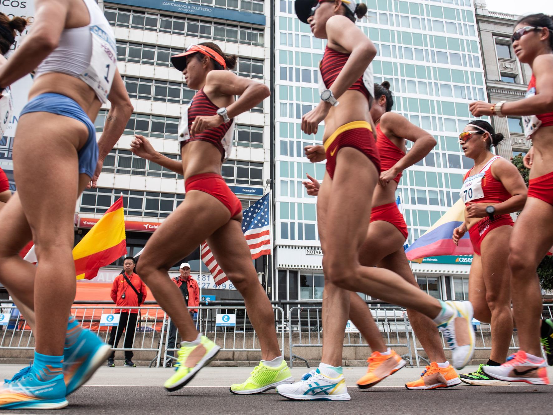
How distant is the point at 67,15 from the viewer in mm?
2199

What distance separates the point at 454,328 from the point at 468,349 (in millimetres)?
116

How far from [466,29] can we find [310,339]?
132 ft

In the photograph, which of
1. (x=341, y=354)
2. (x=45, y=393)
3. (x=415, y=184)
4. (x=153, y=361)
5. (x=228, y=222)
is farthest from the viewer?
(x=415, y=184)

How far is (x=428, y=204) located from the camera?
3573 cm

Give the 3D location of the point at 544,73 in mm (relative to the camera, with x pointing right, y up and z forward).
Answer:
(1708, 855, 2979)

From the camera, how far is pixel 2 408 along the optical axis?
5.85 ft

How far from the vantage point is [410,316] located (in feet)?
11.7

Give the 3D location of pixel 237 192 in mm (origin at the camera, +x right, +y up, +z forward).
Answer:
(-2706, 1025, 31605)

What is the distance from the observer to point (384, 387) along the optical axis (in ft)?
11.2

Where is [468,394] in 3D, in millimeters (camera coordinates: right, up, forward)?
(1038, -1006, 2510)

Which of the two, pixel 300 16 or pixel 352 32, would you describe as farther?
pixel 300 16

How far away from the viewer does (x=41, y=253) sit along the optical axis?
197 cm

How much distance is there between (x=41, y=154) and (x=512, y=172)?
3577 mm

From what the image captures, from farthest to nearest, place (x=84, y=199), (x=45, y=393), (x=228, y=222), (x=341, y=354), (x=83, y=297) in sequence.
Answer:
(x=84, y=199), (x=83, y=297), (x=228, y=222), (x=341, y=354), (x=45, y=393)

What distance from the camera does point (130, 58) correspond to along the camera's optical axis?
33.3 meters

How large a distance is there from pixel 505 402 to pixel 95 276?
9621 millimetres

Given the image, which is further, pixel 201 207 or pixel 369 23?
pixel 369 23

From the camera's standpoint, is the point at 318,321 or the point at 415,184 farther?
the point at 415,184

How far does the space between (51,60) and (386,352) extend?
8.77 ft

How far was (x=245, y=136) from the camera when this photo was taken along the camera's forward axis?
3390 centimetres

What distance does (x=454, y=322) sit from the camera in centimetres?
241

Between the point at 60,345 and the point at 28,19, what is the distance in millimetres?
2792
